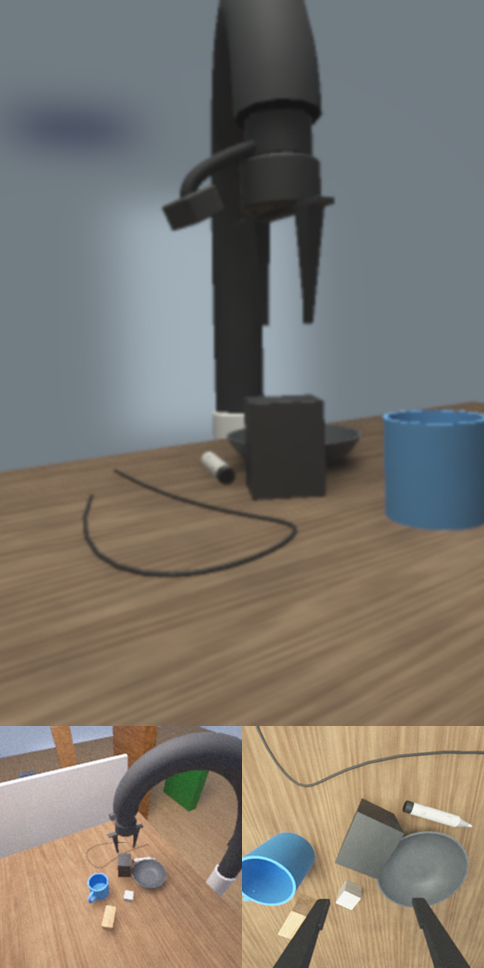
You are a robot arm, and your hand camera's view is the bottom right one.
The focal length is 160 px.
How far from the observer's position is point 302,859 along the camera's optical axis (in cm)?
23.5

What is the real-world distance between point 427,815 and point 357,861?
124 mm

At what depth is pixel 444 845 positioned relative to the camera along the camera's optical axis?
24.3 cm

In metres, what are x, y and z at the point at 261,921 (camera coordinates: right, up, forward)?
(-0.220, -0.161, 0.359)

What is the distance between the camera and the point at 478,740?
193 millimetres

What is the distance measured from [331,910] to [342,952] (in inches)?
5.80

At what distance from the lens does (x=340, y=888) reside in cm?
30.6

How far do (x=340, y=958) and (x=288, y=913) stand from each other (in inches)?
7.38

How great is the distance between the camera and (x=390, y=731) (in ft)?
0.64

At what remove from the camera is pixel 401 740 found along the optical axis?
0.20m

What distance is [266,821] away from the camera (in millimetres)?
257

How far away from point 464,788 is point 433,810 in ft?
0.18

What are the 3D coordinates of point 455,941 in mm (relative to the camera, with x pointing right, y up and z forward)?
(224, -229, 367)

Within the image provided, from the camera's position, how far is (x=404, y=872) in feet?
0.92

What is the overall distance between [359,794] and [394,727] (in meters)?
0.09

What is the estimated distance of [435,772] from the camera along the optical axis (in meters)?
0.21

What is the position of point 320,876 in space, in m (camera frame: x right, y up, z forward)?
(-0.079, -0.056, 0.299)
